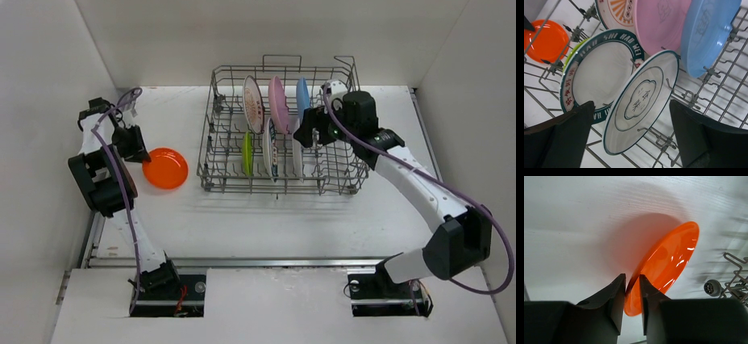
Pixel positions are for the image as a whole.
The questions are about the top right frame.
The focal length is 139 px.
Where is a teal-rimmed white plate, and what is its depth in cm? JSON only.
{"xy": [641, 101], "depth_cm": 23.7}
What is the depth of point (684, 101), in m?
0.34
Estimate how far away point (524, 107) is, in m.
0.49
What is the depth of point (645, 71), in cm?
19.6
